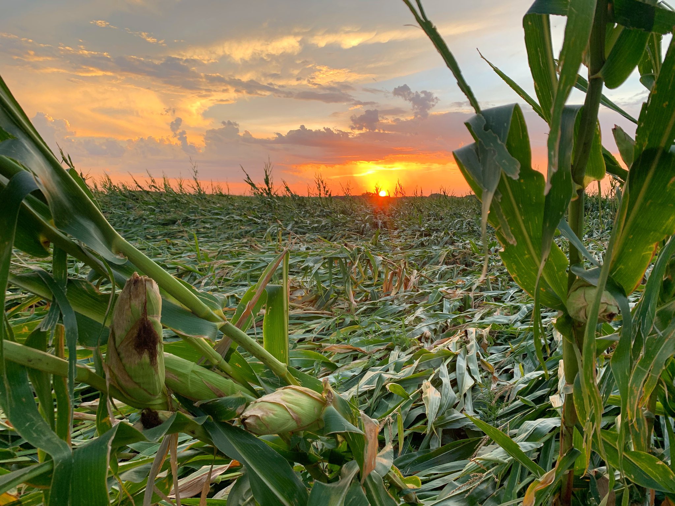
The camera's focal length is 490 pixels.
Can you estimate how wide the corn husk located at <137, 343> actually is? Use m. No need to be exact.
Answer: 0.08
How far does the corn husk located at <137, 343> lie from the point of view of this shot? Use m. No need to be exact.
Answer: 0.71
